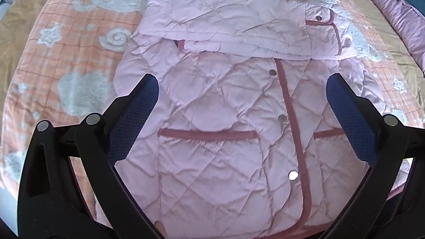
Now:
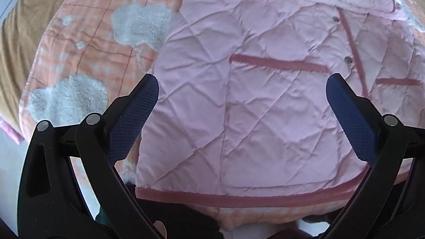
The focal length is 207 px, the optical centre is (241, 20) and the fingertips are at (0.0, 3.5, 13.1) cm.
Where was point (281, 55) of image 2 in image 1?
[206, 126]
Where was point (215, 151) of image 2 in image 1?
[154, 211]
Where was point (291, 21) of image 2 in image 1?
[220, 86]
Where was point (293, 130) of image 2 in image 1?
[219, 195]
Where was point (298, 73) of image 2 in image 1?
[223, 144]
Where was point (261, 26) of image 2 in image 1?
[187, 97]
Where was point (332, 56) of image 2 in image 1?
[262, 120]
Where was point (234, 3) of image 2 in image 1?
[162, 72]
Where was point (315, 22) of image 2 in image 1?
[247, 82]
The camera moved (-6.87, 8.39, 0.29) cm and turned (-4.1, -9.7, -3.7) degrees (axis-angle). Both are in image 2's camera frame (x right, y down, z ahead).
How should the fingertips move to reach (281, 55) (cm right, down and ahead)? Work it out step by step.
In image 1: (206, 126)
Lens distortion: too large to triangulate
Estimated depth ≈ 28.5 cm
Right of the camera ≈ 5.7 cm
Down from the camera ≈ 5.0 cm
Offset = (right, down, depth) − fingertips = (5.7, 5.0, 28.5) − (0.0, 3.5, 13.1) = (5.7, 1.5, 15.4) cm
Between the fingers? no
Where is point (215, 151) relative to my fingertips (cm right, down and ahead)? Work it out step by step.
In image 1: (154, 211)
Lens distortion: too large to triangulate
Estimated depth ≈ 18.9 cm
Right of the camera ≈ -2.8 cm
Down from the camera ≈ 14.1 cm
Offset = (right, down, depth) − fingertips = (-2.8, 14.1, 18.9) − (0.0, 3.5, 13.1) = (-2.8, 10.6, 5.8) cm
Between the fingers? no
